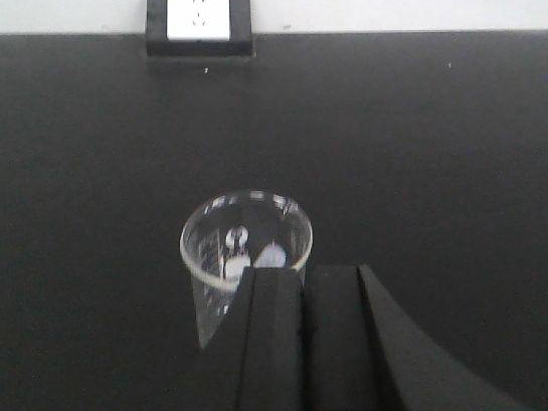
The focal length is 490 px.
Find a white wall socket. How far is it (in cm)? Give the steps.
Pixel: (197, 8)
Opposite edges: (167, 13), (229, 13)
Span in pixels = 229 - 167 = 62 px
Real span ≈ 8.6 cm
Depth = focal length × real span / span in pixels = 490 × 8.6 / 62 = 68.0 cm
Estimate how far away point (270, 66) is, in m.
0.681
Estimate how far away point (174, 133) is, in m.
0.543
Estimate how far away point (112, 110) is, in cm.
57.5
